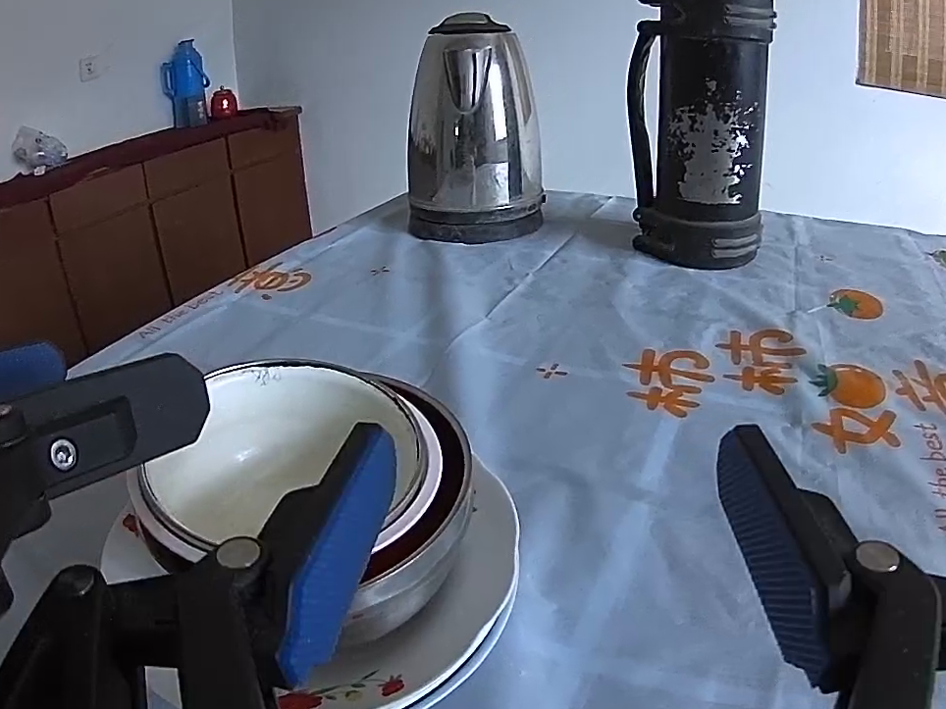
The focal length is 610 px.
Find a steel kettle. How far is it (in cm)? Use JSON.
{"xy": [473, 156], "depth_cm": 64.0}
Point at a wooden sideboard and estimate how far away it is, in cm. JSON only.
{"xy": [69, 258], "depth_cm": 146.7}
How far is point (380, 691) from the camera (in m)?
0.149
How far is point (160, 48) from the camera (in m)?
2.039
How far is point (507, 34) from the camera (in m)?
0.623
